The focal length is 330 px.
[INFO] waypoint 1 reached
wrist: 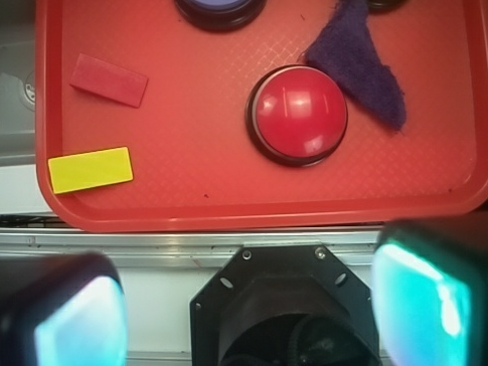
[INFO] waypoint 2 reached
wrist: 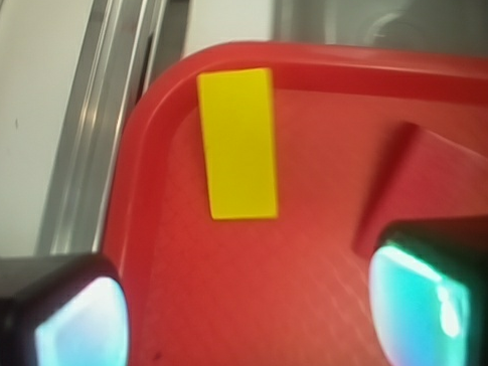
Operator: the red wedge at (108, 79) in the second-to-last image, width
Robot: roughly 0.029 meters
